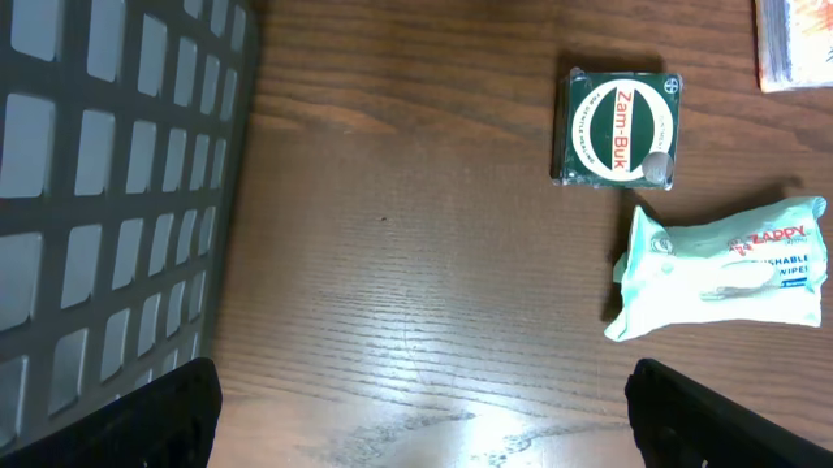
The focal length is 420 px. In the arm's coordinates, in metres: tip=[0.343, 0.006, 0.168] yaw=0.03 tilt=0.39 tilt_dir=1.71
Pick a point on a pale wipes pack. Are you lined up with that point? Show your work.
Pale wipes pack: pixel (723, 265)
Going straight down, the gripper lands at: (429, 268)
Error right in the image ≈ 0.157 m
Error up in the image ≈ 0.009 m
Image right, in the arm's axes = (cos(yaw), sin(yaw)) = (cos(0.03), sin(0.03)) = (1.000, 0.030)
Image up, in the arm's axes = (-sin(yaw), cos(yaw)) = (-0.030, 1.000)
Move = error right * image right + error up * image up = 0.157 * (1.000, 0.030) + 0.009 * (-0.030, 1.000) = (0.157, 0.014) m
Goal = tip + move = (0.343, 0.006) + (0.157, 0.014) = (0.500, 0.020) m
Length of the move = sqrt(0.157^2 + 0.014^2) = 0.158 m
Lined up (within 0.02 m)? 0.158 >= 0.02, so no
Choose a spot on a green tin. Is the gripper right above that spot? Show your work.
Green tin: pixel (618, 130)
Going straight down, the gripper lands at: (429, 268)
Error right in the image ≈ 0.104 m
Error up in the image ≈ 0.082 m
Image right, in the arm's axes = (cos(yaw), sin(yaw)) = (cos(0.03), sin(0.03)) = (1.000, 0.030)
Image up, in the arm's axes = (-sin(yaw), cos(yaw)) = (-0.030, 1.000)
Move = error right * image right + error up * image up = 0.104 * (1.000, 0.030) + 0.082 * (-0.030, 1.000) = (0.102, 0.085) m
Goal = tip + move = (0.343, 0.006) + (0.102, 0.085) = (0.445, 0.091) m
Length of the move = sqrt(0.102^2 + 0.085^2) = 0.133 m
Lined up (within 0.02 m)? 0.133 >= 0.02, so no
